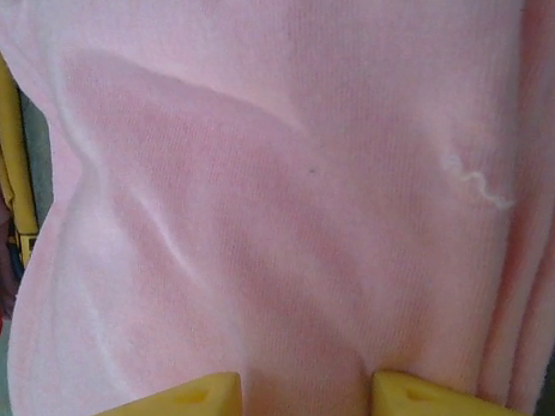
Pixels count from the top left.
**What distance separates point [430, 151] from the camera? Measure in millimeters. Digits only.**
70

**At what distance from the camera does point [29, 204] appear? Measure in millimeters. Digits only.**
273

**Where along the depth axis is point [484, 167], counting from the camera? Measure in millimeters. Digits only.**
67

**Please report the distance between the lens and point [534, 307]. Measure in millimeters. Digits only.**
75

